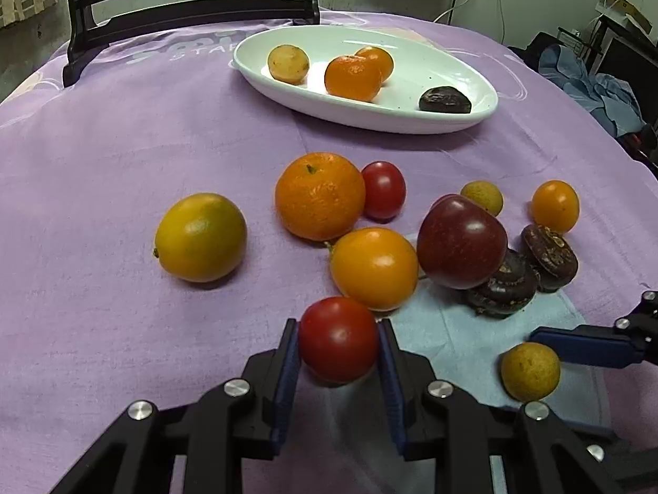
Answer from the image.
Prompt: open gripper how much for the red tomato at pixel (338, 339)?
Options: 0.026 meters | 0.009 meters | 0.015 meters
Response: 0.026 meters

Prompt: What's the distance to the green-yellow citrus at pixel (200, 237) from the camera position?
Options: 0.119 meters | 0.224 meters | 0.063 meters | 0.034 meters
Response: 0.119 meters

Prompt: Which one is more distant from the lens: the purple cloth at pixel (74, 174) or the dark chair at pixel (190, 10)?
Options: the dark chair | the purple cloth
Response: the dark chair

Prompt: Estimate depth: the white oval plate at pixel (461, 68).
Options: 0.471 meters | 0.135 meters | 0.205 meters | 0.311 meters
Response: 0.311 meters

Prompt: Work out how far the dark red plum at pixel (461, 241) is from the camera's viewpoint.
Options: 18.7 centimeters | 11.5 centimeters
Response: 11.5 centimeters

